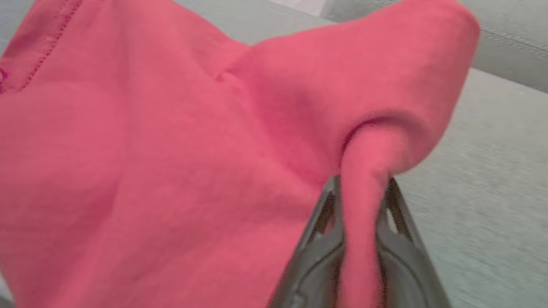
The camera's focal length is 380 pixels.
Depth of the surface at (237, 28) minus depth of the surface at (475, 175)? [millimeters] Number only. 92
From the camera, how far is the surface at (474, 196)? [millimeters] Number only. 176
I'd like the distance from the camera to the surface at (485, 219). [millimeters] Number only. 167
Compute the depth of the surface at (457, 177) in camera coordinates. [millimeters] Number only. 185
Find the depth of the surface at (461, 194). [millimeters] Number only. 178
Determine whether the surface at (515, 249) is positioned at a distance of less than 71 mm from the camera. Answer yes or no. no
Estimate the distance that separates the surface at (515, 249) and the surface at (475, 175). [millimeters] Number only. 45
